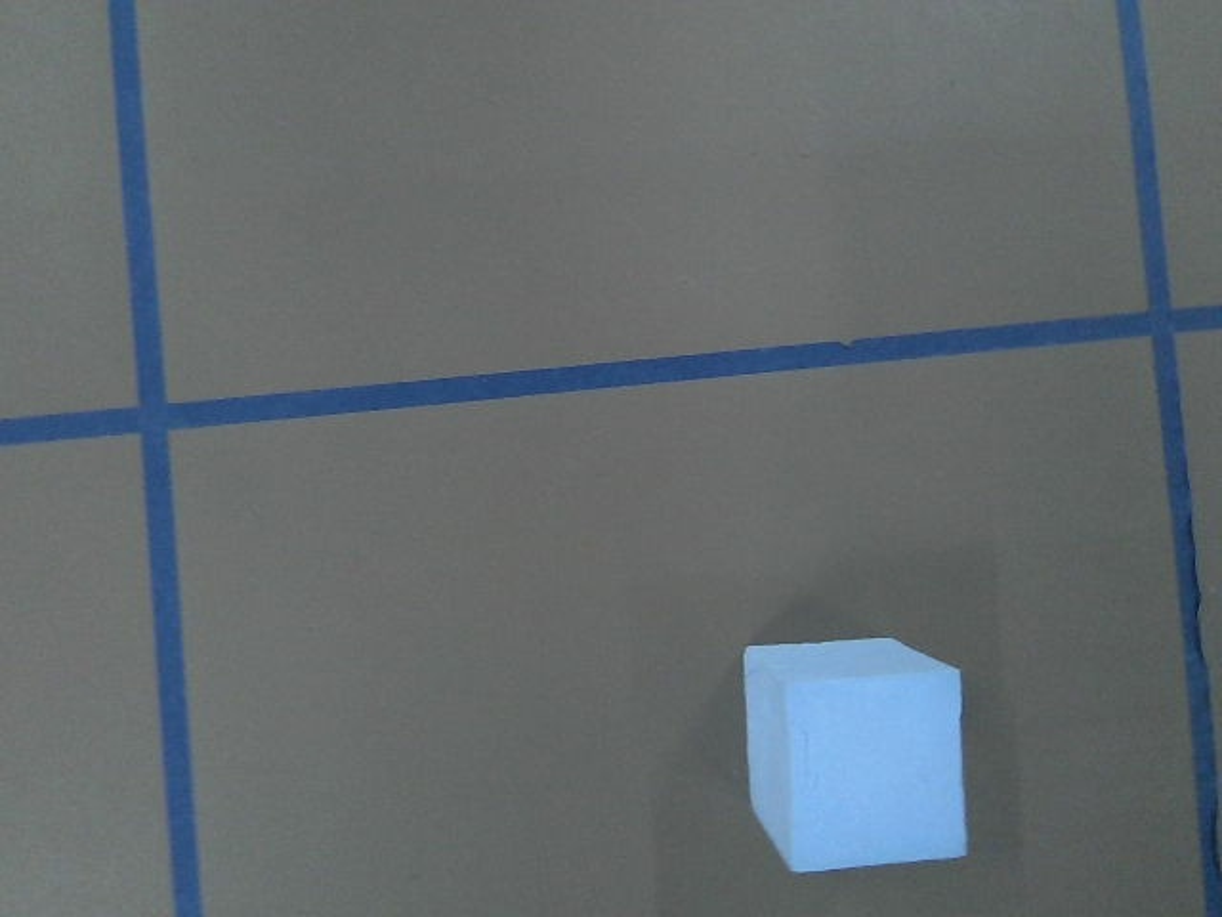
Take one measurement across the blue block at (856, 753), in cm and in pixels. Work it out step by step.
True span ≈ 7.9 cm
Opposite edges: (750, 761), (961, 747)
Span in the image = √((961 − 750)² + (761 − 747)²) = 211 px
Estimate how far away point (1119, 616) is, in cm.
37.1
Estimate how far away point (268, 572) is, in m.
0.346
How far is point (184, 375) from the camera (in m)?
0.344
